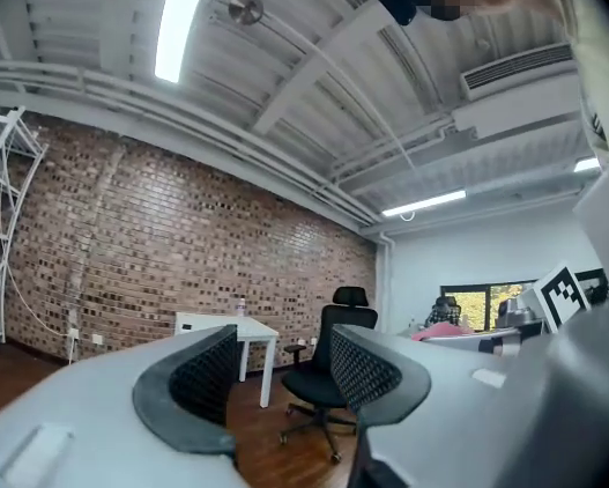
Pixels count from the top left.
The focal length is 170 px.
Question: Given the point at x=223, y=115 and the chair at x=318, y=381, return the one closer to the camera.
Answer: The chair at x=318, y=381

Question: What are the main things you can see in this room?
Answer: Office chair, table, brick wall, ceiling lights, window, gripper

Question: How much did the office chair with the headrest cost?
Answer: Can't tell from the photo

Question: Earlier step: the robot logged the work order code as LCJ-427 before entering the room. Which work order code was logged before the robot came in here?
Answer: The logged work order code was LCJ-427.

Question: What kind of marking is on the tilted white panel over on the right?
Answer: A black-and-white square marker pattern

